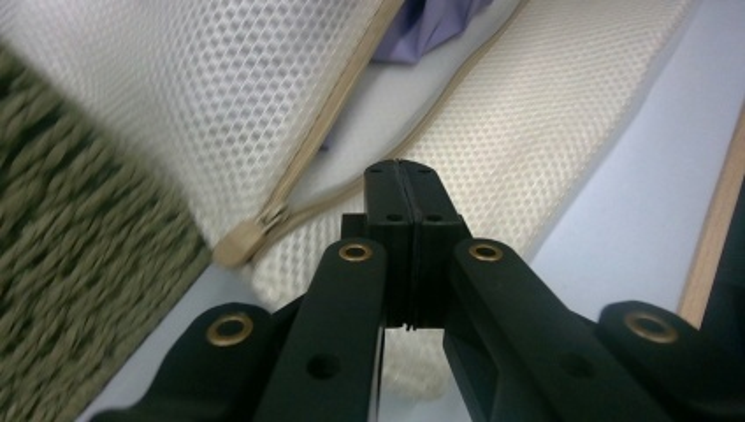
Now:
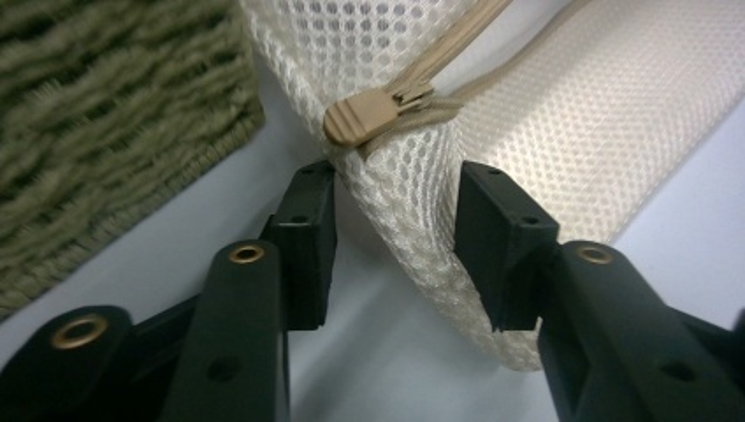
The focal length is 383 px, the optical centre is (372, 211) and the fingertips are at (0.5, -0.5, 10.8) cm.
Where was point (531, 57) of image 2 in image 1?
[432, 123]
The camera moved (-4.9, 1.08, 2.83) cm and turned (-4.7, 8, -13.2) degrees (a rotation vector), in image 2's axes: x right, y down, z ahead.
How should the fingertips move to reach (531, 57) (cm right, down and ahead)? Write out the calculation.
Same point in image 1: (432, 123)
Lens distortion: small
Without the rotation = (432, 123) rotated by (4.7, -8, 13.2) degrees = (401, 101)
Parallax in x = 401 - 531 = -130 px
Pixels from centre = 401 - 372 = 29 px
Depth = (focal length × move right - pixels from centre × move ahead) / parallax = (383 × (-4.9) - 29 × 2.83) / (-130) = (-1876.7 - 82.07) / (-130) = -1958.77 / (-130) = 15.1 cm
Right of the camera = (x - centre x) × depth / focal length = (531 - 372) × 15.1 / 383 = 6.3 cm
Down from the camera = (y - centre y) × depth / focal length = (57 - 211) × 15.1 / 383 = -6.1 cm
From the fingertips = (right, down, depth) - fingertips = (6.3, -6.1, 15.1) - (0.5, -0.5, 10.8) = (5.8, -5.6, 4.3) cm
Between the fingers? no
